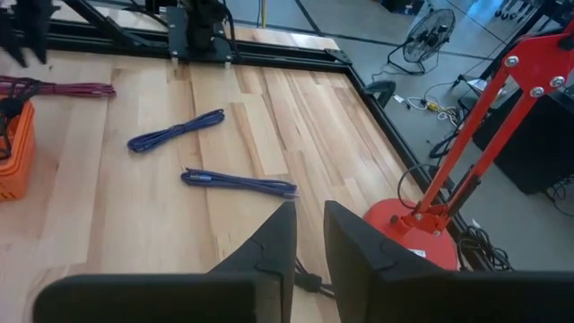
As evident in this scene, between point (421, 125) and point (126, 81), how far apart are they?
233.6 centimetres

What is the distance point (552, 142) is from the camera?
1.918 metres

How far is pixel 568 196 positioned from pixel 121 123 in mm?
2982

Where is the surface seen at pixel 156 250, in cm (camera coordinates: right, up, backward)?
(-15.2, -10.3, -34.4)

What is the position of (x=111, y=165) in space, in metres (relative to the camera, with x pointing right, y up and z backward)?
(-0.239, -0.002, -0.401)

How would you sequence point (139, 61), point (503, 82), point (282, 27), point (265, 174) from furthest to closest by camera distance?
1. point (282, 27)
2. point (139, 61)
3. point (265, 174)
4. point (503, 82)

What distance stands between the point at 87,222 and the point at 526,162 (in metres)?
2.609

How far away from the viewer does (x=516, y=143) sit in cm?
209.4

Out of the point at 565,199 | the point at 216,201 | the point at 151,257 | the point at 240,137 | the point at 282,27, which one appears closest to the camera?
the point at 151,257

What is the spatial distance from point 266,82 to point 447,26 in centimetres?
295.2

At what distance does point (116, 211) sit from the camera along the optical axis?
36.1 centimetres

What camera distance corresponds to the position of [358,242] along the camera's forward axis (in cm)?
7.2

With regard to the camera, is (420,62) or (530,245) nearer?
(530,245)

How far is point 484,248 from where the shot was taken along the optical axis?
1.498 feet

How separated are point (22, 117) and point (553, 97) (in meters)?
2.626

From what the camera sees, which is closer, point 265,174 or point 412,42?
point 265,174

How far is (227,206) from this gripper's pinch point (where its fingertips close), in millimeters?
316

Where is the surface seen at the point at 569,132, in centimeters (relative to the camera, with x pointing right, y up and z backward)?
(182.0, 20.0, -183.6)

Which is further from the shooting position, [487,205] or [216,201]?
[487,205]

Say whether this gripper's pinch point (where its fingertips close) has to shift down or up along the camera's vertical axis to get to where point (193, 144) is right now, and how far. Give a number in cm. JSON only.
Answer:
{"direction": "up", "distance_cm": 5.0}

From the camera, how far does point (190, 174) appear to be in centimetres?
41.3

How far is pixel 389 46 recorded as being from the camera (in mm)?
3324

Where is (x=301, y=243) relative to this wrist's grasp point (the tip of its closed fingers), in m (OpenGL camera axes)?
(0.014, -0.092, -0.293)

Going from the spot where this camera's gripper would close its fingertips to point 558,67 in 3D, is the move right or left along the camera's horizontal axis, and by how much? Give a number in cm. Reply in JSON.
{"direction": "right", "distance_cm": 21.5}

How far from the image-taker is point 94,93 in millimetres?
472

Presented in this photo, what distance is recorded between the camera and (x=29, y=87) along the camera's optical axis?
0.350 m

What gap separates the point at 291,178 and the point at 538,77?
323 millimetres
